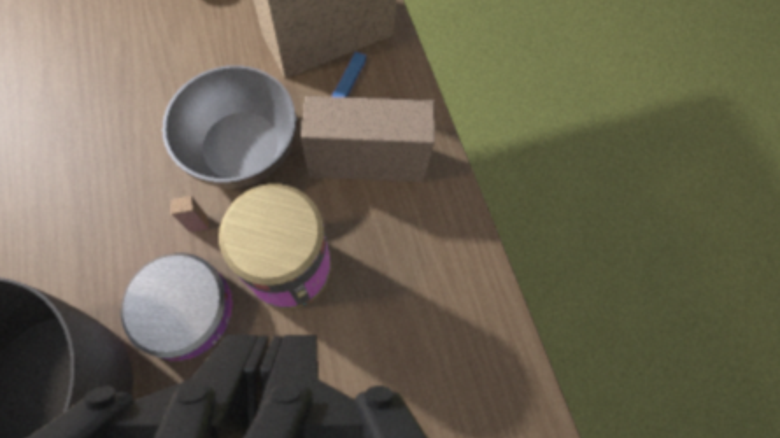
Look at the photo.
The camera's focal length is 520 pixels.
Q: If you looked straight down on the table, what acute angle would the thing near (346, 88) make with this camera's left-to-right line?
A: roughly 68°
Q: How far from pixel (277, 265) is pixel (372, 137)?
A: roughly 13.4 cm
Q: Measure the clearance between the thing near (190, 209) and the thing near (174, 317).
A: roughly 2.7 cm
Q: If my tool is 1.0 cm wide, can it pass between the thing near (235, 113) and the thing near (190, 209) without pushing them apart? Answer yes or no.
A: yes
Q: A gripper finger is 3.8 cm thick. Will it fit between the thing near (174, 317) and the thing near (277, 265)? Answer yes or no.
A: no
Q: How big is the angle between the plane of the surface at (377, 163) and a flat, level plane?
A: roughly 90°
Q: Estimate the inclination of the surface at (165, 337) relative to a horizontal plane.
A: roughly 0°
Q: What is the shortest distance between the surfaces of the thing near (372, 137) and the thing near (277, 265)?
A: roughly 5.3 cm
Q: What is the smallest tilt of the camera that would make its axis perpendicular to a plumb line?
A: roughly 71°
